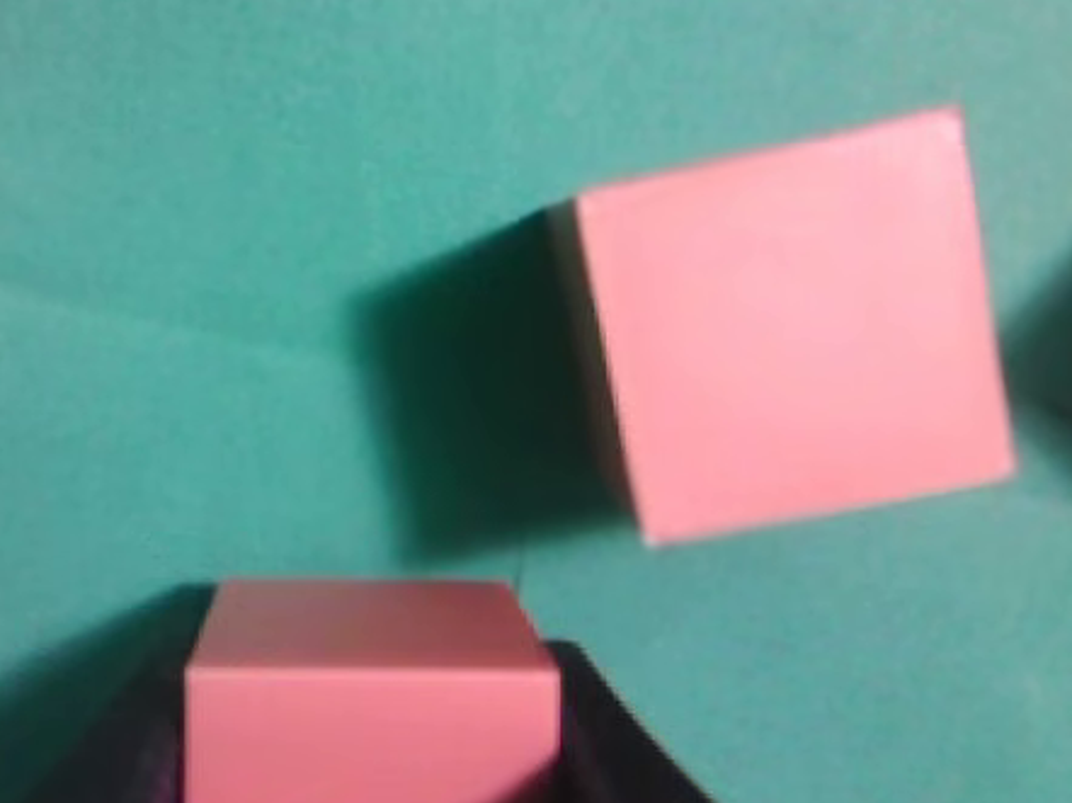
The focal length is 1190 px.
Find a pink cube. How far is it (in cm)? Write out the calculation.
Position in the image: (372, 719)
Opposite edges: (187, 788), (546, 788)
Size in the image = 546 - 187 = 359 px
Physical size ≈ 2.8 cm
Distance from the camera = focal length × physical size / size in the image = 1190 × 2.8 / 359 = 9.3 cm
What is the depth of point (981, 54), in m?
0.122
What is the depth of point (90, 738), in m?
0.094
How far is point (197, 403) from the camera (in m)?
0.132
